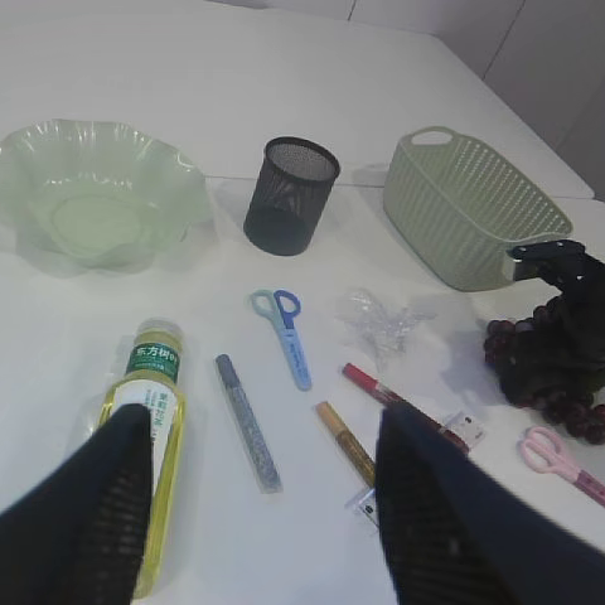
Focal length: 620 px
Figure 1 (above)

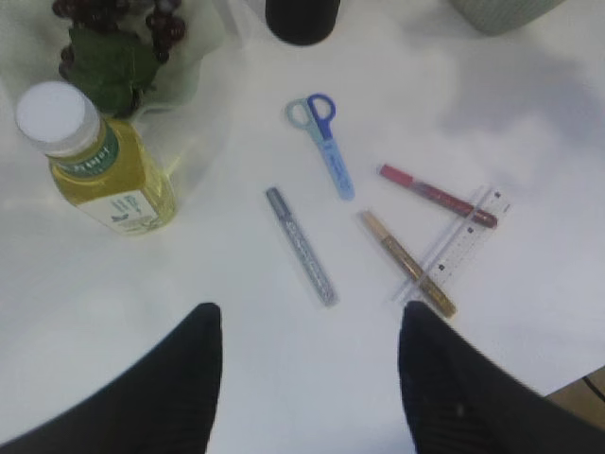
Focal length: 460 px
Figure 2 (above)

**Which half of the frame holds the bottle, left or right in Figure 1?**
left

